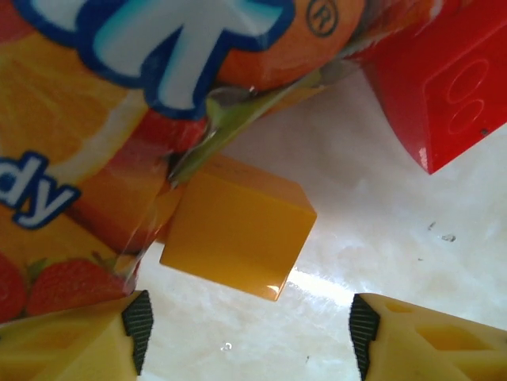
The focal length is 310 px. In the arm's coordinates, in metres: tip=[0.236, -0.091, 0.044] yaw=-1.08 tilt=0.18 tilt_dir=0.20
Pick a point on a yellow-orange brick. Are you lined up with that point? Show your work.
Yellow-orange brick: pixel (233, 235)
Where the gripper would land: (250, 300)
Gap right in the picture ≈ -0.005 m
Gap up in the picture ≈ 0.022 m
Picture right, in the arm's axes = (cos(yaw), sin(yaw)) = (cos(-1.08), sin(-1.08)) = (0.471, -0.882)
Picture up, in the arm's axes = (-sin(yaw), cos(yaw)) = (0.882, 0.471)
Move = gap right · picture right + gap up · picture up = -0.005 · (0.471, -0.882) + 0.022 · (0.882, 0.471) = (0.017, 0.015) m
Goal = tip + move = (0.236, -0.091) + (0.017, 0.015) = (0.253, -0.076) m
Distance to move = √(0.017² + 0.015²) = 0.023 m
Lined up (within 0.02 m)? 0.023 ≥ 0.02, so no
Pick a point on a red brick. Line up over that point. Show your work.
Red brick: pixel (444, 86)
Where the gripper would land: (250, 300)
Gap right in the picture ≈ 0.051 m
Gap up in the picture ≈ 0.063 m
Picture right, in the arm's axes = (cos(yaw), sin(yaw)) = (cos(-1.08), sin(-1.08)) = (0.471, -0.882)
Picture up, in the arm's axes = (-sin(yaw), cos(yaw)) = (0.882, 0.471)
Move = gap right · picture right + gap up · picture up = 0.051 · (0.471, -0.882) + 0.063 · (0.882, 0.471) = (0.080, -0.015) m
Goal = tip + move = (0.236, -0.091) + (0.080, -0.015) = (0.316, -0.106) m
Distance to move = √(0.080² + (-0.015)²) = 0.081 m
Already lined up (within 0.02 m)? 0.081 ≥ 0.02, so no
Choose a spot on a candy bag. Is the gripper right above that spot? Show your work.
Candy bag: pixel (86, 119)
Where the gripper would land: (250, 300)
Gap right in the picture ≈ -0.028 m
Gap up in the picture ≈ 0.056 m
Picture right, in the arm's axes = (cos(yaw), sin(yaw)) = (cos(-1.08), sin(-1.08)) = (0.471, -0.882)
Picture up, in the arm's axes = (-sin(yaw), cos(yaw)) = (0.882, 0.471)
Move = gap right · picture right + gap up · picture up = -0.028 · (0.471, -0.882) + 0.056 · (0.882, 0.471) = (0.036, 0.051) m
Goal = tip + move = (0.236, -0.091) + (0.036, 0.051) = (0.272, -0.040) m
Distance to move = √(0.036² + 0.051²) = 0.062 m
Lined up (within 0.02 m)? 0.062 ≥ 0.02, so no
